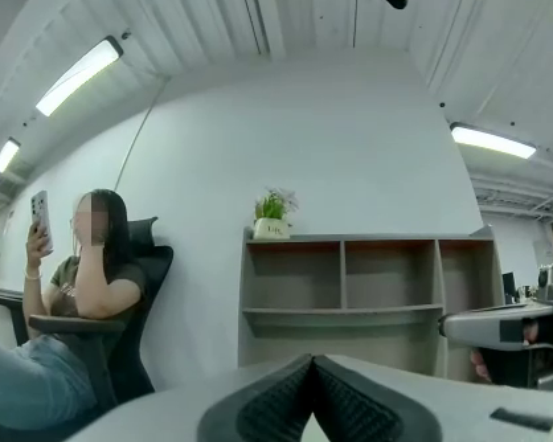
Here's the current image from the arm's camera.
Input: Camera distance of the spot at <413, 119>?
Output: Somewhere near 35.8 inches.
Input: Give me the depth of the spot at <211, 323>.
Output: Looks like 27.0 inches.
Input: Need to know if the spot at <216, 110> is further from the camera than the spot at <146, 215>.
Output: Yes
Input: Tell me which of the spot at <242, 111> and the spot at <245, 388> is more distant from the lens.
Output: The spot at <242, 111> is deeper.
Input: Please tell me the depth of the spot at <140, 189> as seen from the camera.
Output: Estimated at 42.9 inches.
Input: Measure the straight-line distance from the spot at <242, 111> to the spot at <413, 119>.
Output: That's roughly 37.7 inches.
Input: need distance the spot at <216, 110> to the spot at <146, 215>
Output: Roughly 29.6 inches in a straight line.
